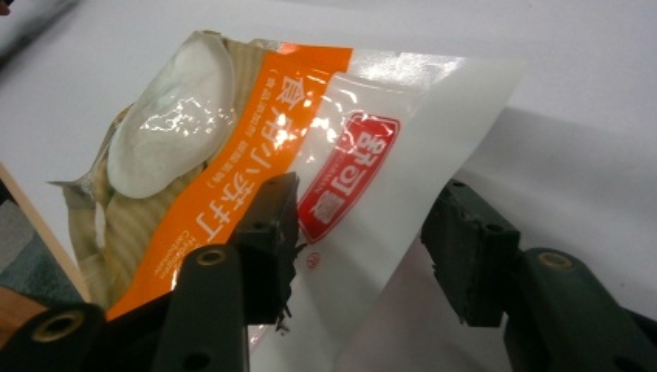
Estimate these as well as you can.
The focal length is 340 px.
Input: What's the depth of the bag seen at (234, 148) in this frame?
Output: 149 millimeters.
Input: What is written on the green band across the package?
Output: The band is orange, not green, and it has white Chinese characters on it.
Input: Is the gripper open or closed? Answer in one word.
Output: Open
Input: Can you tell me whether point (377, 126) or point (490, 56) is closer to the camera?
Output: Point (377, 126).
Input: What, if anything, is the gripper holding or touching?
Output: The gripper doesn't appear to be holding anything, though its jaws are on either side of part of the package.
